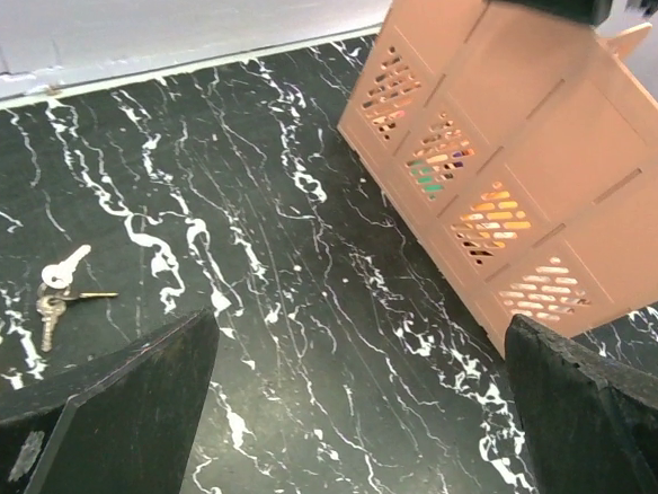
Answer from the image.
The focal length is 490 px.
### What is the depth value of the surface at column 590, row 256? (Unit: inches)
Around 13.7 in.

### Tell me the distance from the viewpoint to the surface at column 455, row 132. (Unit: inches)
Around 16.2 in.

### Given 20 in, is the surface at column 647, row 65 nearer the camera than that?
No.

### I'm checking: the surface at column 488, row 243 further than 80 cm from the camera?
No.

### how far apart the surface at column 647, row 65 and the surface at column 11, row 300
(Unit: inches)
Around 33.9 in.

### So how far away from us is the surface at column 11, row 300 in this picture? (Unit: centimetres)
Around 39.6 cm.

